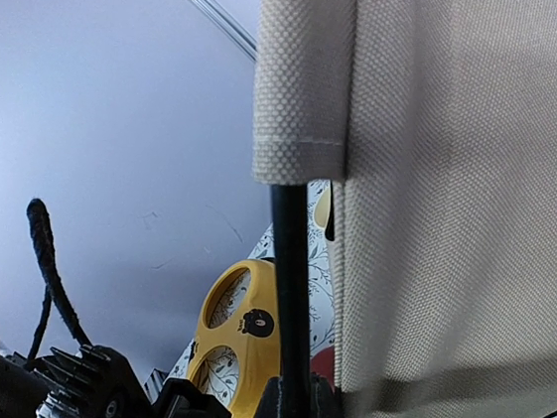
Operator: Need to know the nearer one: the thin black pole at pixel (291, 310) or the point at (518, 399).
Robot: The thin black pole at pixel (291, 310)
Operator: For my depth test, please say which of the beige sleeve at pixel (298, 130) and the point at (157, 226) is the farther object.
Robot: The point at (157, 226)
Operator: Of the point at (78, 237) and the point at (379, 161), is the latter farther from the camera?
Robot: No
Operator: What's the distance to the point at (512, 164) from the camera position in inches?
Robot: About 3.0 in
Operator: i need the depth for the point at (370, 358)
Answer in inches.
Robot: About 3.3 in
